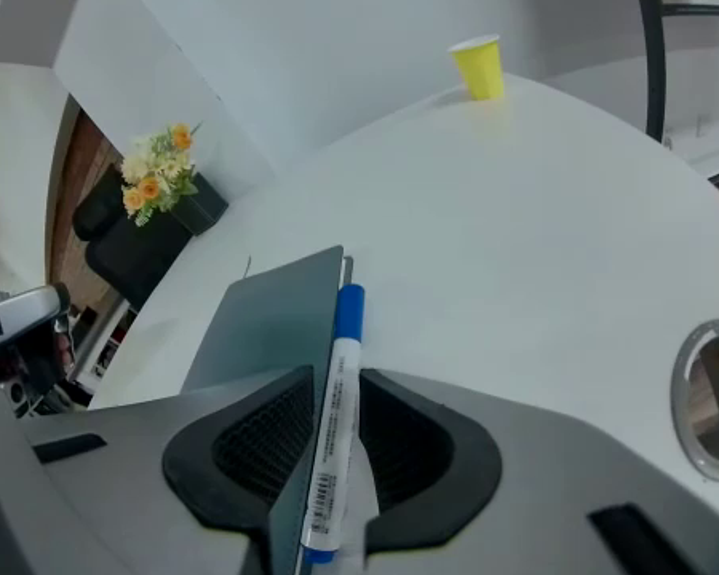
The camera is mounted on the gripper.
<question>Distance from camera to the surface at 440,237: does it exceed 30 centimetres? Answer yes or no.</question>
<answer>No</answer>
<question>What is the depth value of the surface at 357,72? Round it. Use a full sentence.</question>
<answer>The surface at 357,72 has a depth from the camera of 39 centimetres.</answer>
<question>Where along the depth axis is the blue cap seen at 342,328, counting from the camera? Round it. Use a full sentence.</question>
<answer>Seen from the camera, the blue cap seen at 342,328 lies at a depth of 14 centimetres.</answer>
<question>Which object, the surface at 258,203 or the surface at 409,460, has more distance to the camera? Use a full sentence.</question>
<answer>Comparing the surface at 409,460 and the surface at 258,203, the more distant object is the surface at 258,203.</answer>
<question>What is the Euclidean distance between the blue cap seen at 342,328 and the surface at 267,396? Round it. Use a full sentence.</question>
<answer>A string stretched from the blue cap seen at 342,328 to the surface at 267,396 would measure 6 centimetres.</answer>
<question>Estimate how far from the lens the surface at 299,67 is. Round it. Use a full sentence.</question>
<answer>Looking through the camera, the surface at 299,67 is about 34 centimetres away.</answer>
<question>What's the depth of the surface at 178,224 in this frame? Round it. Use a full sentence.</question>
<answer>The photo places the surface at 178,224 at a depth of 71 centimetres.</answer>
